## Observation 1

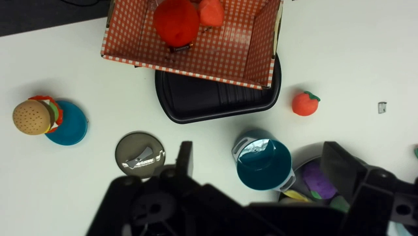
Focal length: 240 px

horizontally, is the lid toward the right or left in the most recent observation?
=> left
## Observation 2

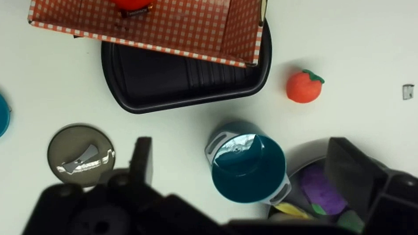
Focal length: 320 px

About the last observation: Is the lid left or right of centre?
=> left
